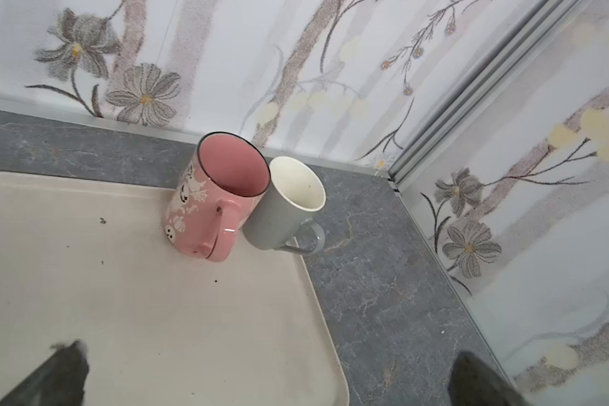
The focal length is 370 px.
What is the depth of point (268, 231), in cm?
45.4
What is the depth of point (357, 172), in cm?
76.3
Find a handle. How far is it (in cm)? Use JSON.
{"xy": [227, 221], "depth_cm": 34.2}
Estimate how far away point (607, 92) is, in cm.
58.1
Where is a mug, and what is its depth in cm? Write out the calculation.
Pixel: (234, 157)
Edges: (187, 254), (245, 140)
Span in pixels = √((245 − 187)² + (254 − 140)²) = 128 px
Actual span ≈ 13.7 cm
Distance = focal length × actual span ÷ span in pixels = 370 × 13.7 ÷ 128 = 39.6 cm
